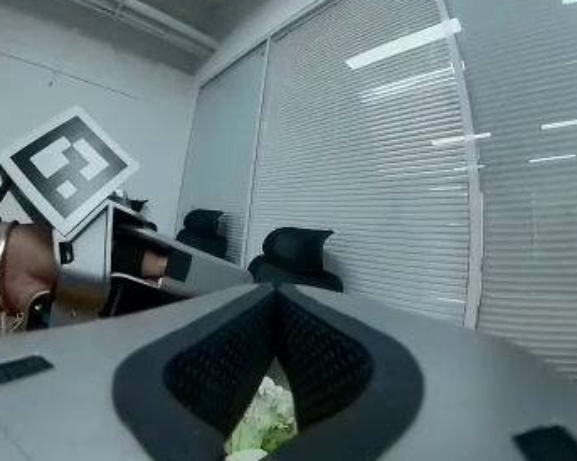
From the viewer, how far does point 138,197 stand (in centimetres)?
202.1

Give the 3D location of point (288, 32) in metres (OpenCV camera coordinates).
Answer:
(0.006, -1.195, 1.245)

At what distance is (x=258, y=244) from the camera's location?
1.345 metres

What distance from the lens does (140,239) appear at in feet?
0.496

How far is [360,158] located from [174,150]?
74.48 inches

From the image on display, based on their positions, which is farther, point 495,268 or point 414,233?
point 414,233

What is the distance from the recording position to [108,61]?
64.97 inches

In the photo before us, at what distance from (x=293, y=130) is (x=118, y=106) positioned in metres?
1.739

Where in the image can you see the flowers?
[263,421]

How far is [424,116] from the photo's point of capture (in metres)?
0.745

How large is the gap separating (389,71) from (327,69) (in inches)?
13.49

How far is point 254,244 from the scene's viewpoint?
1.363 m

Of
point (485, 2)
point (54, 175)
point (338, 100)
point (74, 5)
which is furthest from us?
point (74, 5)

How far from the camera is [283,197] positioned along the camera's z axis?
1226 millimetres

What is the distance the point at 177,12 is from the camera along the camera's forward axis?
1.798m

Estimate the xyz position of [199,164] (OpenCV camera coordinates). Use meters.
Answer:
(-0.717, -0.509, 1.909)

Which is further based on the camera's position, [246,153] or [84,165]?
[246,153]

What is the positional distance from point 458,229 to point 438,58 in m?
0.596
